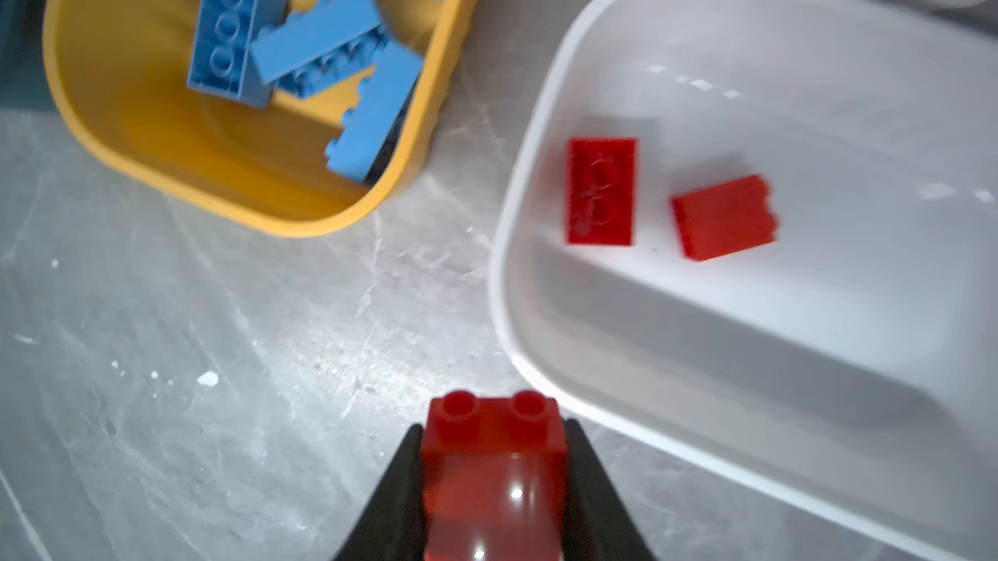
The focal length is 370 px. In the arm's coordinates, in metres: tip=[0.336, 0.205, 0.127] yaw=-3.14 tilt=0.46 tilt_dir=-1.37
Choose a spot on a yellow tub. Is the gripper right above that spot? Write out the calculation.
Yellow tub: at (237, 159)
Going straight down, the gripper lands at: (481, 444)
Error right in the image ≈ -0.145 m
Error up in the image ≈ 0.085 m
Image right, in the arm's axes = (cos(yaw), sin(yaw)) = (cos(-3.14), sin(-3.14)) = (-1.000, -0.002)
Image up, in the arm's axes = (-sin(yaw), cos(yaw)) = (0.002, -1.000)
Move = error right × image right + error up × image up = -0.145 × (-1.000, -0.002) + 0.085 × (0.002, -1.000) = (0.145, -0.085) m
Target = tip + move = (0.336, 0.205) + (0.145, -0.085) = (0.481, 0.120) m
Length of the move = √(0.145² + (-0.085)²) = 0.168 m
Lined up (within 0.02 m)? 0.168 ≥ 0.02, so no
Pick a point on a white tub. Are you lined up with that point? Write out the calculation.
White tub: at (799, 360)
Going straight down, the gripper lands at: (481, 444)
Error right in the image ≈ 0.154 m
Error up in the image ≈ -0.012 m (as if seen from straight overhead; perspective puts the point's pixel above the landing spot)
Image right, in the arm's axes = (cos(yaw), sin(yaw)) = (cos(-3.14), sin(-3.14)) = (-1.000, -0.002)
Image up, in the arm's axes = (-sin(yaw), cos(yaw)) = (0.002, -1.000)
Move = error right × image right + error up × image up = 0.154 × (-1.000, -0.002) + (-0.012) × (0.002, -1.000) = (-0.154, 0.012) m
Target = tip + move = (0.336, 0.205) + (-0.154, 0.012) = (0.182, 0.217) m
Length of the move = √((-0.154)² + 0.012²) = 0.154 m
Lined up (within 0.02 m)? 0.154 ≥ 0.02, so no
